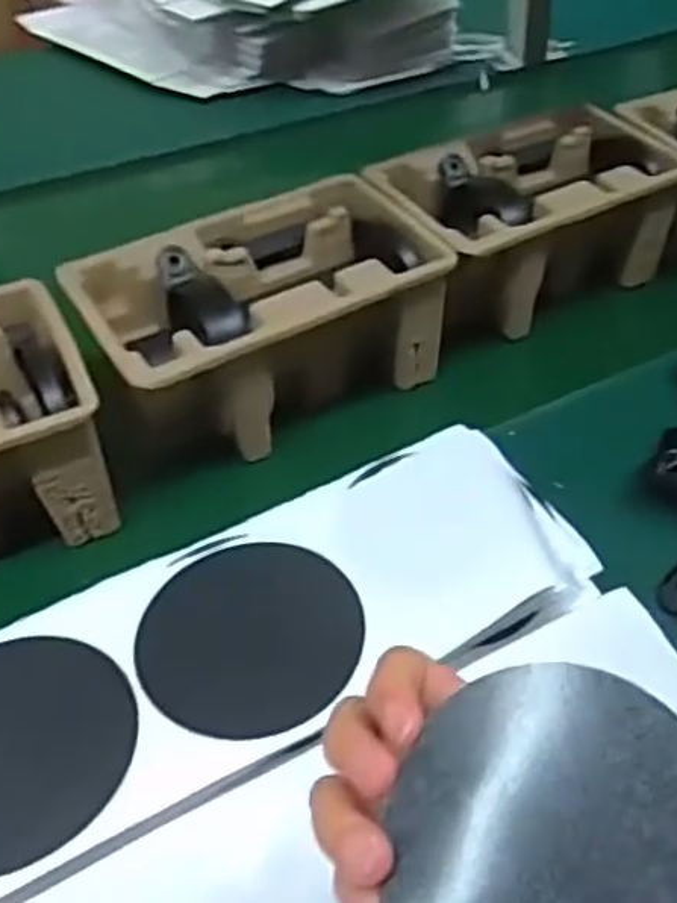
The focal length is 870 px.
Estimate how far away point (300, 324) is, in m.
0.551
